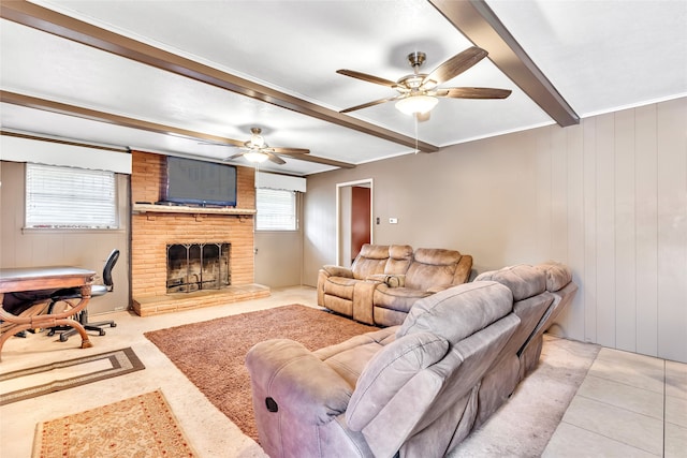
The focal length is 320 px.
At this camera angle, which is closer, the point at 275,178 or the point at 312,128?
the point at 312,128

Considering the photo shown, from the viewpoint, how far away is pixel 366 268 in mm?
4973

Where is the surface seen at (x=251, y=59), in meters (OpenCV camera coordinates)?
(-0.69, -1.28, 2.43)

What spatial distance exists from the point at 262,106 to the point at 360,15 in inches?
66.5

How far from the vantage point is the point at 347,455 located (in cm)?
117

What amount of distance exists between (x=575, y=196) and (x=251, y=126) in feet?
12.6

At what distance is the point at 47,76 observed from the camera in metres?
2.63

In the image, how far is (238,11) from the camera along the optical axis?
1.90 metres

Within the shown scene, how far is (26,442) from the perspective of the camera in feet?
5.94

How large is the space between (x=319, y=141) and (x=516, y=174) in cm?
265

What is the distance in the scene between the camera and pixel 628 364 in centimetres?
293

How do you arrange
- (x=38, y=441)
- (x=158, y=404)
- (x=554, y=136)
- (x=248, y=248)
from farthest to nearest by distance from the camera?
(x=248, y=248), (x=554, y=136), (x=158, y=404), (x=38, y=441)

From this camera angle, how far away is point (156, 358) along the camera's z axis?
9.71 ft

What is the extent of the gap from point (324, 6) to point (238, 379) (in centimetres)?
267

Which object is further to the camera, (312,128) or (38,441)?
(312,128)

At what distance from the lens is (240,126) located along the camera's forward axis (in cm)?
394

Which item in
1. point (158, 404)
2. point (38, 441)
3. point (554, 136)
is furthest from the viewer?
point (554, 136)

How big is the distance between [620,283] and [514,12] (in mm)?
2966

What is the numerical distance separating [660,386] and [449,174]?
314 centimetres

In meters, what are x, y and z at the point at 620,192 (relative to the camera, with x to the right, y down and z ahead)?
(2.85, -0.37, 3.30)

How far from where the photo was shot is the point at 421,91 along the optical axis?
239 cm

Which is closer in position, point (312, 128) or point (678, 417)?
point (678, 417)

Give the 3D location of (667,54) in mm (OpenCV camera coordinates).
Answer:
(2342, -1266, 2324)
